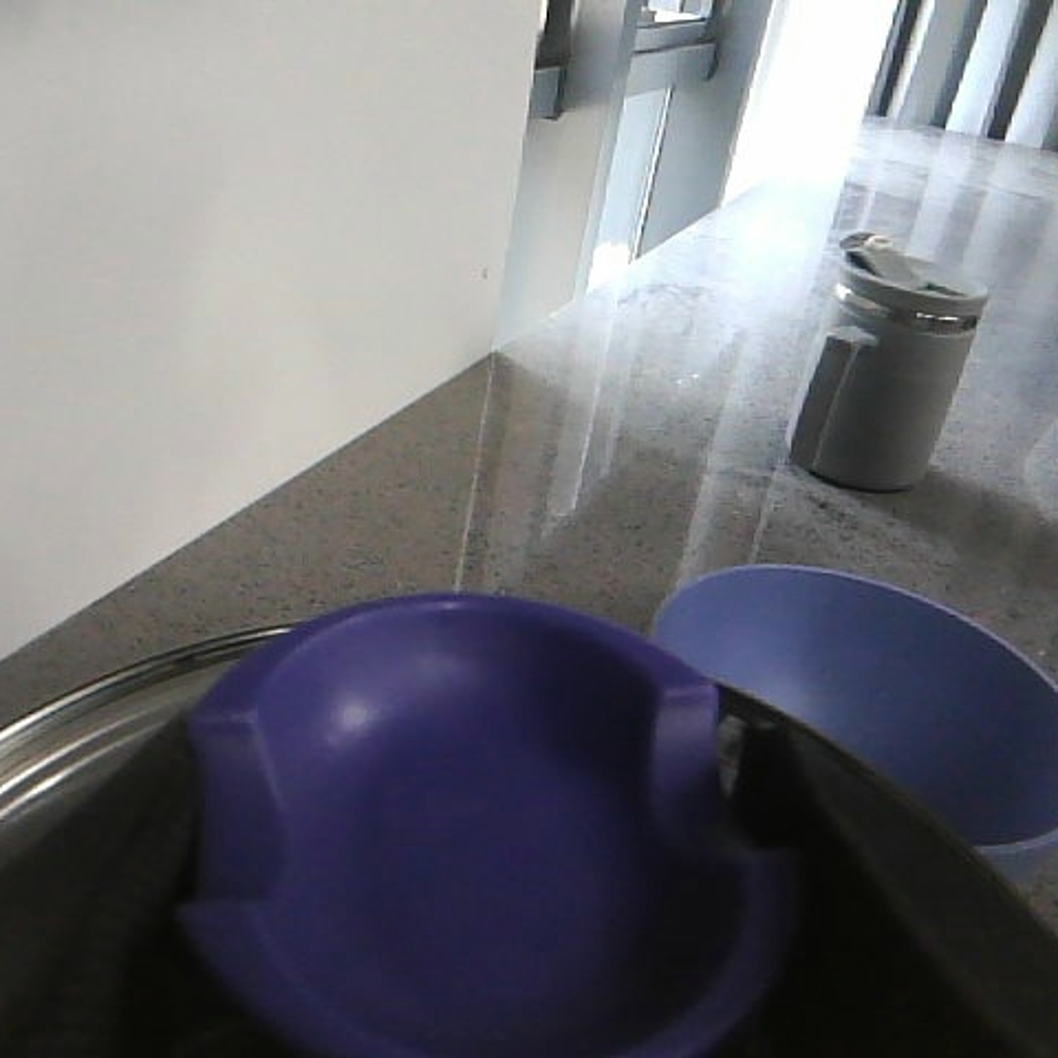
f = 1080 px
Which object, the blue bowl or the purple lid knob, has more distance to the camera?
a: the purple lid knob
b: the blue bowl
-> b
Tell me the actual length of the grey lidded mug.
a: 15 cm
b: 25 cm
c: 43 cm
d: 9 cm
-> a
how far away is the grey lidded mug at column 893, row 366 from the blue bowl at column 907, row 682
a: 13 cm
b: 25 cm
-> b
